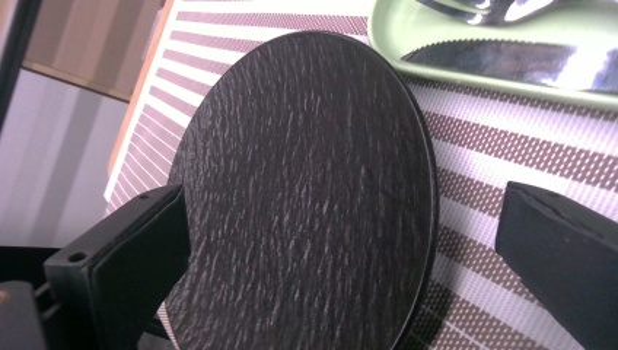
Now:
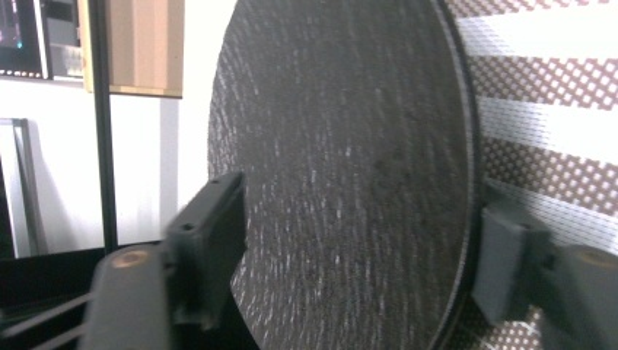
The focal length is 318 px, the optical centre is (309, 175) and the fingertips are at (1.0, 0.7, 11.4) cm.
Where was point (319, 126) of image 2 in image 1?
[301, 179]
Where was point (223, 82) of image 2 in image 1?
[208, 114]
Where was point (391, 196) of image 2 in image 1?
[359, 248]
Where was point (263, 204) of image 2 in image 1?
[222, 234]
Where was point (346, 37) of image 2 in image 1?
[343, 121]
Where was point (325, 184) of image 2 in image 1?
[297, 228]
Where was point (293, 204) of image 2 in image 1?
[258, 239]
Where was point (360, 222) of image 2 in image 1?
[326, 264]
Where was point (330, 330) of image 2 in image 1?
out of view
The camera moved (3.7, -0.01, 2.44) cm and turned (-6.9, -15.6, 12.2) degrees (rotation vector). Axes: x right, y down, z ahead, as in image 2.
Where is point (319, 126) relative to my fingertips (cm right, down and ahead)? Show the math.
In image 1: (301, 179)
Lens distortion: small
With the camera's turn undone = (301, 179) rotated by (6.9, 15.6, -12.2) degrees = (386, 132)
Parallax in x = 386 - 319 = 67 px
Pixels from centre = 386 - 309 = 77 px
Depth = (focal length * move right - pixels from centre * move ahead) / parallax = (318 * 3.7 - 77 * 2.44) / 67 = (1176.6 - 187.88) / 67 = 988.72 / 67 = 14.8 cm
Right of the camera = (x - centre x) * depth / focal length = (319 - 309) * 14.8 / 318 = 0.5 cm
Down from the camera = (y - centre y) * depth / focal length = (126 - 175) * 14.8 / 318 = -2.3 cm
From the fingertips = (right, down, depth) - fingertips = (0.5, -2.3, 14.8) - (1.0, 0.7, 11.4) = (-0.5, -3.0, 3.4) cm
Between the fingers? no
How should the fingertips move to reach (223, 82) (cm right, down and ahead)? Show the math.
In image 1: (208, 114)
Lens distortion: small
With the camera's turn undone = (208, 114) rotated by (6.9, 15.6, -12.2) degrees = (282, 91)
Parallax in x = 282 - 223 = 59 px
Pixels from centre = 282 - 309 = -27 px
Depth = (focal length * move right - pixels from centre * move ahead) / parallax = (318 * 3.7 - (-27) * 2.44) / 59 = (1176.6 - (-65.88)) / 59 = 1242.48 / 59 = 21.1 cm
Right of the camera = (x - centre x) * depth / focal length = (223 - 309) * 21.1 / 318 = -5.7 cm
Down from the camera = (y - centre y) * depth / focal length = (82 - 175) * 21.1 / 318 = -6.2 cm
From the fingertips = (right, down, depth) - fingertips = (-5.7, -6.2, 21.1) - (1.0, 0.7, 11.4) = (-6.7, -6.9, 9.7) cm
Between the fingers? no
